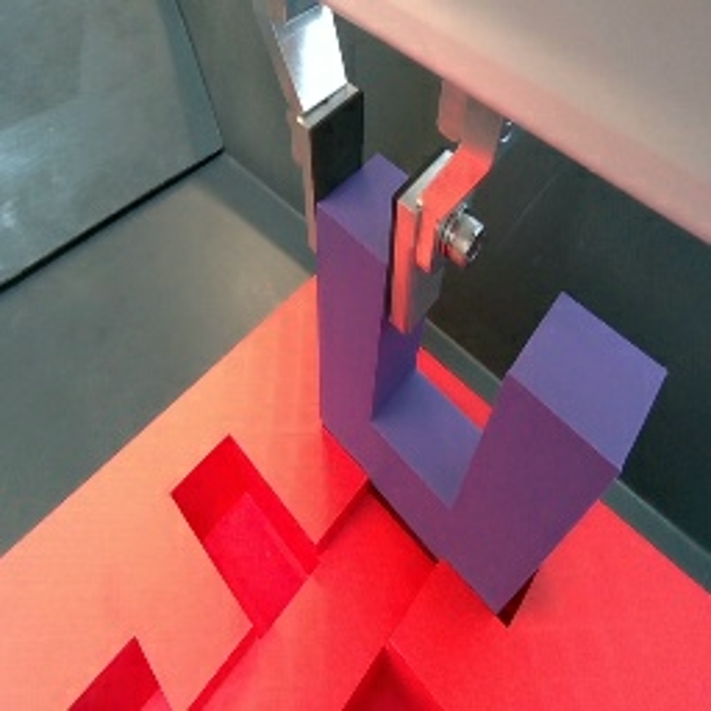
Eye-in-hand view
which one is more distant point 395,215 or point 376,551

point 376,551

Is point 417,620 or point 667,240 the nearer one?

point 417,620

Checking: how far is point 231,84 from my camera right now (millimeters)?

~398mm

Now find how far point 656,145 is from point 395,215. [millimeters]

~64mm

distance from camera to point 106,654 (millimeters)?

~164mm

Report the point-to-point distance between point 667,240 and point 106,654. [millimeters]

~284mm

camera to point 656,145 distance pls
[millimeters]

~60mm

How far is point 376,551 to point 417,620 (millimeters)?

~31mm

